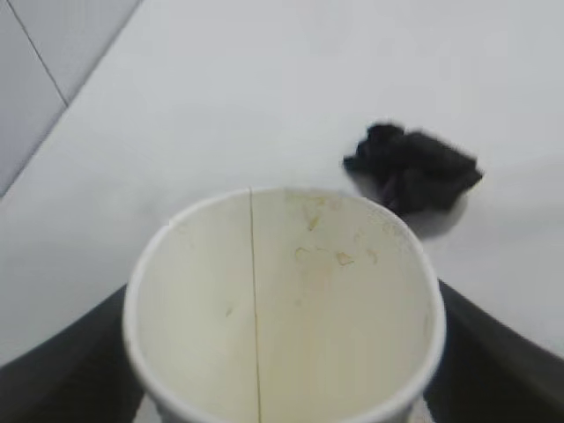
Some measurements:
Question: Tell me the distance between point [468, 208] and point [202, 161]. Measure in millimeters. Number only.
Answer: 223

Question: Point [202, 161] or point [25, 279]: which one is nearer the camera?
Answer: point [25, 279]

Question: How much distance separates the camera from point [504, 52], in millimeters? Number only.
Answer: 468

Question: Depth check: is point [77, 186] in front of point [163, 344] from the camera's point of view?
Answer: no

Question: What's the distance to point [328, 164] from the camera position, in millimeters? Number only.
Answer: 386

